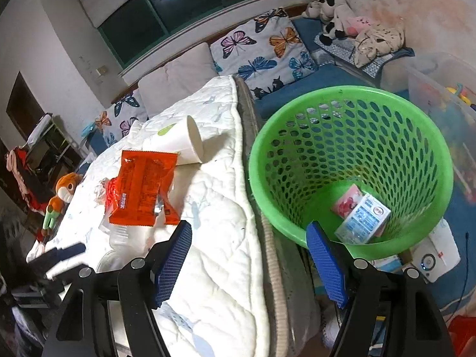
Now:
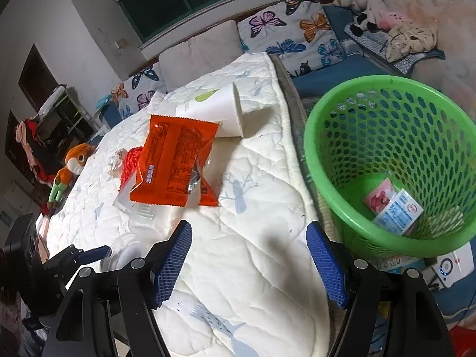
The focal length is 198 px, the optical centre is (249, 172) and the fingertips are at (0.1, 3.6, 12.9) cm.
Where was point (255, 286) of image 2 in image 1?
[206, 289]
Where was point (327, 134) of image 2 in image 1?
[278, 151]
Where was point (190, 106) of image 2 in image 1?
[154, 140]
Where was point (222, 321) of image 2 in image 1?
[185, 319]
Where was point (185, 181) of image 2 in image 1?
[151, 205]
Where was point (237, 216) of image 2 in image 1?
[194, 232]
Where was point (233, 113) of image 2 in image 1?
[188, 143]
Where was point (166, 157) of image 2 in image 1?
[136, 186]
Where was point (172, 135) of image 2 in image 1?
[139, 167]
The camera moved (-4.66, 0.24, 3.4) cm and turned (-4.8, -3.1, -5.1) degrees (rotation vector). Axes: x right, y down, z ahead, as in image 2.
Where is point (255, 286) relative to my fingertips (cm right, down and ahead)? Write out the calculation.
In image 1: (206, 289)
Lens distortion: too large to triangulate
Depth by eye ≈ 14.5 cm
Right of the camera ≈ 0.5 cm
Down from the camera ≈ 9.5 cm
Offset = (right, down, depth) - fingertips = (0.5, 9.5, 14.5) - (0.1, 3.6, 12.9) = (0.4, 5.9, 1.6) cm
Between the fingers? no
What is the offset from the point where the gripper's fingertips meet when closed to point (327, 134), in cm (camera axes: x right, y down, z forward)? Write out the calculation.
In image 1: (278, 151)
Lens distortion: too large to triangulate
Depth by eye ≈ 25.9 cm
Right of the camera ≈ 11.1 cm
Down from the camera ≈ -5.3 cm
Offset = (right, down, depth) - fingertips = (11.1, -5.3, 25.9) - (0.1, 3.6, 12.9) = (11.0, -8.9, 13.0) cm
Between the fingers? no
